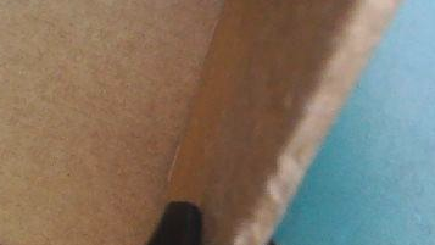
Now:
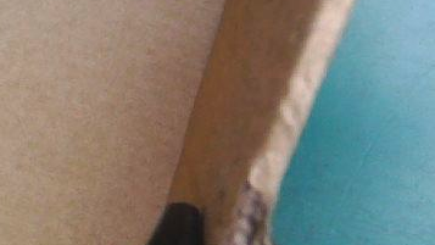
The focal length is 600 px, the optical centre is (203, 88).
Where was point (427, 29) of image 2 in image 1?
out of view
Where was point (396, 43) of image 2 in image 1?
out of view
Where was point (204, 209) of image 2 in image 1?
on the gripper
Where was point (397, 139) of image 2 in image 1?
out of view
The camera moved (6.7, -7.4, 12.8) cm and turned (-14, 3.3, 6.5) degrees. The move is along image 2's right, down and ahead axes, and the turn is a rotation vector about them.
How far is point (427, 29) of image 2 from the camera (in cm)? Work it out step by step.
In image 1: out of view, so can't triangulate
Depth by eye ≈ 16.9 cm
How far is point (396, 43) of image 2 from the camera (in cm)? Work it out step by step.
In image 1: out of view, so can't triangulate
Depth by eye ≈ 17.1 cm
